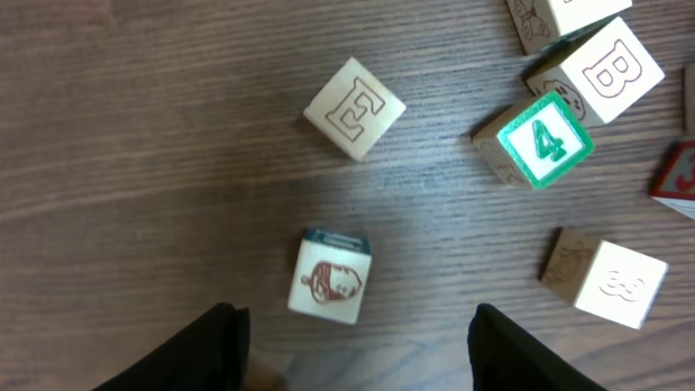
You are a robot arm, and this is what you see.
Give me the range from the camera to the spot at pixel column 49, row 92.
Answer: Approx. 17.7 centimetres
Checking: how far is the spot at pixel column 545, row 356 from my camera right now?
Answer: Approx. 6.6 centimetres
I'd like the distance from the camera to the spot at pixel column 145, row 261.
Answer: Approx. 18.4 centimetres
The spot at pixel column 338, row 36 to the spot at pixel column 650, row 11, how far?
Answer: Approx. 14.6 centimetres
